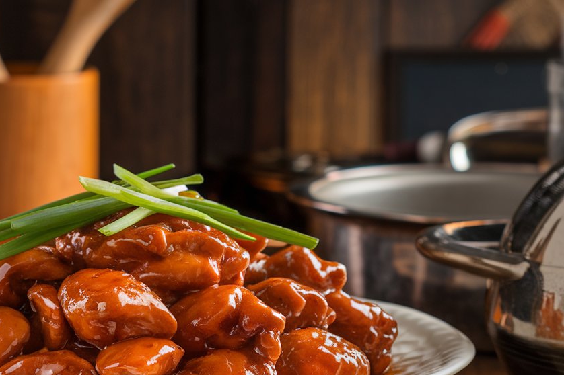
**What's the length of the vector from the pile of saucy chicken near (x=143, y=326) to the glazed chicken piece near (x=159, y=255), in meters? Tell me briefly.**
It comes to 0.041 metres.

**Report the depth value at the glazed chicken piece near (x=159, y=255). [meters] Tell me briefly.**
Approximately 0.680 metres.

**What's the overall length of the glazed chicken piece near (x=159, y=255), in meters? Tell me briefly.**
Approximately 0.082 metres.

